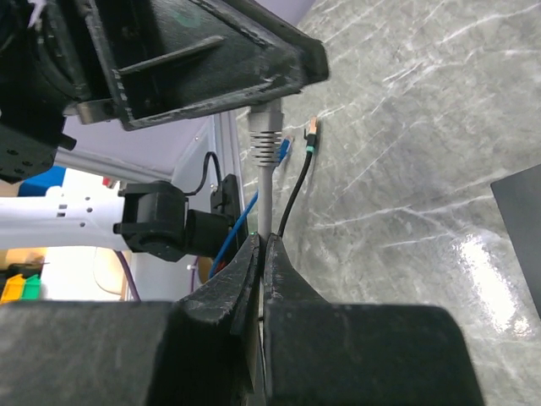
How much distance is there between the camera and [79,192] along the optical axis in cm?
39.5

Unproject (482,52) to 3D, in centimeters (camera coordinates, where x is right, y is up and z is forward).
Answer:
(15.5, 11.2, 24.9)

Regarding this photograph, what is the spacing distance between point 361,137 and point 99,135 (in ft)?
1.87

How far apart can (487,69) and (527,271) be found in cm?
15.2

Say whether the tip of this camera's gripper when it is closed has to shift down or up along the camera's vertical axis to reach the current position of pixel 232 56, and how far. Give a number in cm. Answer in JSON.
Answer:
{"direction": "up", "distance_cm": 7.2}

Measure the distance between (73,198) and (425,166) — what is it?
37.6cm

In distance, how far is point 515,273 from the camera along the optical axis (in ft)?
0.66

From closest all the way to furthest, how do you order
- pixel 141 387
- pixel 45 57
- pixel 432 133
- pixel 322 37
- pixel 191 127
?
pixel 141 387 → pixel 45 57 → pixel 432 133 → pixel 322 37 → pixel 191 127

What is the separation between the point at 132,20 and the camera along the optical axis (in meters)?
0.14

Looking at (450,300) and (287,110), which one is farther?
(287,110)

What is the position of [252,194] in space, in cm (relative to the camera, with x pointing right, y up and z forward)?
(-3.5, 1.0, 47.2)

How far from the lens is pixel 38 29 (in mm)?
157

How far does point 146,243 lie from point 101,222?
0.06 meters

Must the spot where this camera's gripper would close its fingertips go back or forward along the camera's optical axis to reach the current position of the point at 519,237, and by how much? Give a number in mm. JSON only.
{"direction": "forward", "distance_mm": 32}

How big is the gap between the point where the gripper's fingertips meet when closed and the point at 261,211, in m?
0.01

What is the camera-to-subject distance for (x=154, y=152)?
73.6 cm

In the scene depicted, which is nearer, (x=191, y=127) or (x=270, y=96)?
(x=270, y=96)

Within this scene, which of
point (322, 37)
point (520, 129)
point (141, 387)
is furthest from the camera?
point (322, 37)

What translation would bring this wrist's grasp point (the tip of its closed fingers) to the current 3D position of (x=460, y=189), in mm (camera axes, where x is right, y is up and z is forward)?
(138, 27, 89)

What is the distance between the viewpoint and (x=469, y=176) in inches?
9.28

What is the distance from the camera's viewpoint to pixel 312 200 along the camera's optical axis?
1.200ft

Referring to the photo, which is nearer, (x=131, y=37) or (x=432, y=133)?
(x=131, y=37)

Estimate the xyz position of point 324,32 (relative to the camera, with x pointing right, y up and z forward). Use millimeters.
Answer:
(61, 216, 423)

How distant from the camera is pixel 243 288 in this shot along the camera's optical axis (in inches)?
3.41

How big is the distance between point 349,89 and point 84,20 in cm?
27.4

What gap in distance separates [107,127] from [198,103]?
0.62m

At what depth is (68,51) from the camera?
142 millimetres
